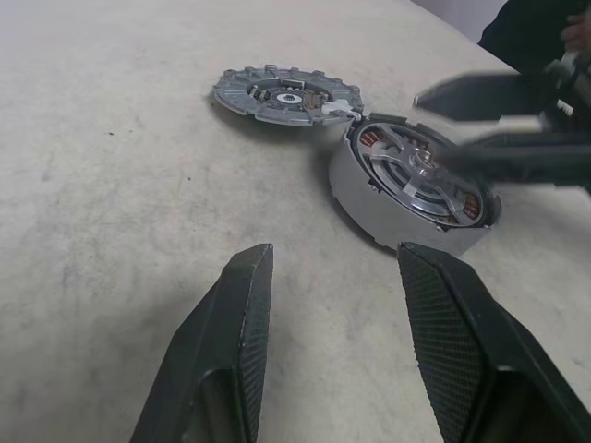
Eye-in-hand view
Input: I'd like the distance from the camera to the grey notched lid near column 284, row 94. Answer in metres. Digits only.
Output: 0.223
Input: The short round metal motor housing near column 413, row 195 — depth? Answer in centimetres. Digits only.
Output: 16.6
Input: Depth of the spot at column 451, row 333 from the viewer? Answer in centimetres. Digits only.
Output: 6.9
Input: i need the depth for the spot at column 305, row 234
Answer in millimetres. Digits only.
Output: 166
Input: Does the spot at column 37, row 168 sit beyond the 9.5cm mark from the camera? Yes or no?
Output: Yes
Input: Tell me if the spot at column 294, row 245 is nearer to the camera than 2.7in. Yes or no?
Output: No
